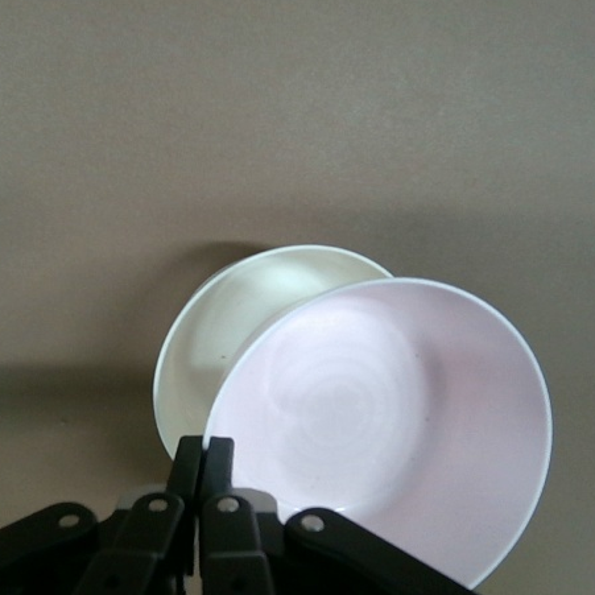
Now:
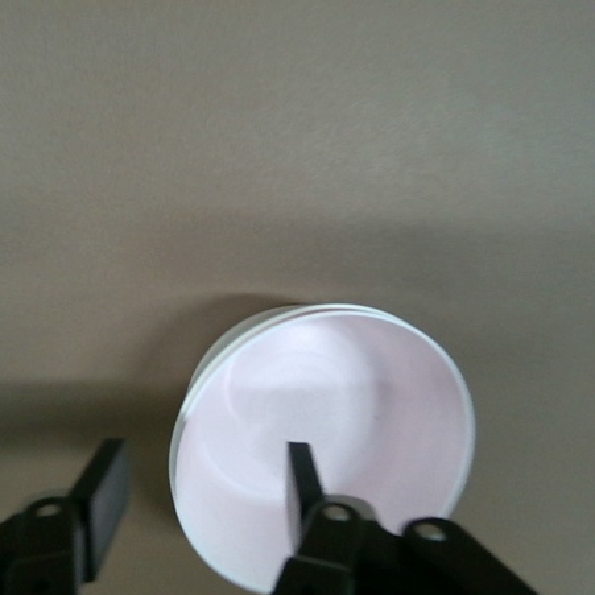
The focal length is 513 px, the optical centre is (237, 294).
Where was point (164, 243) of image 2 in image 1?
[149, 178]
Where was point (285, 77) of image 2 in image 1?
[267, 15]
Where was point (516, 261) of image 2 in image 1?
[493, 203]
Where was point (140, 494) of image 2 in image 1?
[129, 422]
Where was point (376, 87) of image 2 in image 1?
[356, 27]
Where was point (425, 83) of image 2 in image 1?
[405, 24]
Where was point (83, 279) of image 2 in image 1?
[72, 212]
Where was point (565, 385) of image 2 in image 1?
[540, 327]
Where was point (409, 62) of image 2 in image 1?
[389, 2]
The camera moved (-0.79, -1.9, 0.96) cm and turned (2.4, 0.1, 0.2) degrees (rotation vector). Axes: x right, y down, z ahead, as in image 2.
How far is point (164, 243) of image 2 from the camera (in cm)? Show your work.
Same point in image 1: (149, 178)
Lens distortion: small
With the camera's turn undone = (149, 178) rotated by (-2.4, -0.1, -0.2) degrees = (148, 201)
Shift in y = 201 − 243 = -42 px
Pixels from centre = 201 − 294 = -93 px
Depth = (focal length × move down − pixels from centre × move ahead) ÷ shift = (513 × (-1.9) − (-93) × 0.96) ÷ (-42) = (-974.7 − (-89.28)) ÷ (-42) = -885.42 ÷ (-42) = 21.1 cm
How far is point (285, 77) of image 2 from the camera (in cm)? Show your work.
Same point in image 1: (267, 15)
Lens distortion: small
With the camera's turn undone = (267, 15) rotated by (-2.4, -0.1, -0.2) degrees = (265, 42)
Shift in y = 42 − 77 = -35 px
Pixels from centre = 42 − 294 = -252 px
Depth = (focal length × move down − pixels from centre × move ahead) ÷ shift = (513 × (-1.9) − (-252) × 0.96) ÷ (-35) = (-974.7 − (-241.92)) ÷ (-35) = -732.78 ÷ (-35) = 20.9 cm
